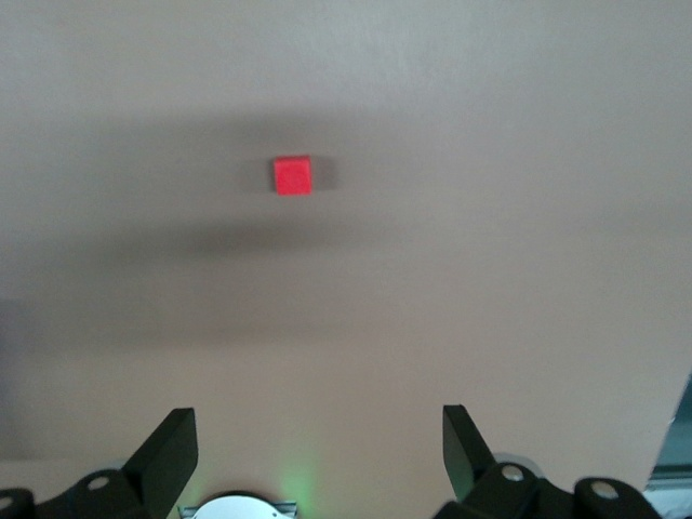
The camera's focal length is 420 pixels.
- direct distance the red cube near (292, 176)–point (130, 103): 182 millimeters
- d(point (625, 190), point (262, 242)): 428 millimeters
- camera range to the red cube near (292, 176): 429 millimeters
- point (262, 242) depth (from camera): 491 millimeters
